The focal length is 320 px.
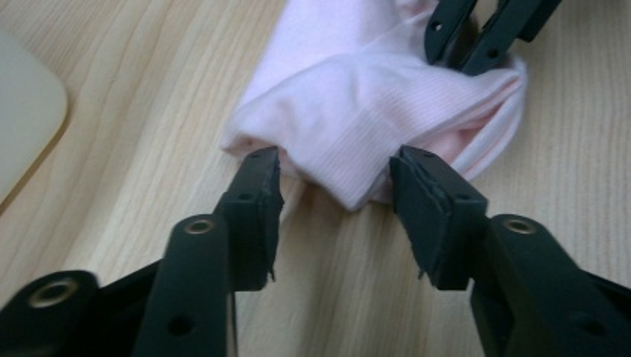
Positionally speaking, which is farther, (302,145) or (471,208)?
(302,145)

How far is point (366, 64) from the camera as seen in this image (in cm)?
9.6

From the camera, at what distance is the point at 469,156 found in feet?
0.318

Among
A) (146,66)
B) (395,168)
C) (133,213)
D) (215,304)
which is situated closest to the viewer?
(215,304)

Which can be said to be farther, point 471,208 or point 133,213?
point 133,213

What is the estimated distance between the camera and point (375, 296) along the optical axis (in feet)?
0.323

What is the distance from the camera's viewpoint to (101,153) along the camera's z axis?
13.4 cm

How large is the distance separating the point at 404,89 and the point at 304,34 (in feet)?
0.129

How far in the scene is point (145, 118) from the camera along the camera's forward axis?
138mm

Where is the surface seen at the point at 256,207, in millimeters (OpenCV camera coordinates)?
(-13, 6, 69)

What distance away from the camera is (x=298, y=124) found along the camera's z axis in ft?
0.299

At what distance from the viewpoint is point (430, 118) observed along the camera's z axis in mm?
91

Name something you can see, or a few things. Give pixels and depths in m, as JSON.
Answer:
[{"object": "sock", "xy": [372, 104], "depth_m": 0.090}]

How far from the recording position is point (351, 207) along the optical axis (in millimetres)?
94

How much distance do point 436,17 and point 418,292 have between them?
82 mm

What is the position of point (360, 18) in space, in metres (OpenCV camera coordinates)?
(0.014, -0.051, 0.103)

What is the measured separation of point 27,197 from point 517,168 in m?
0.186

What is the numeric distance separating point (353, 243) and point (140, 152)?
0.306 feet
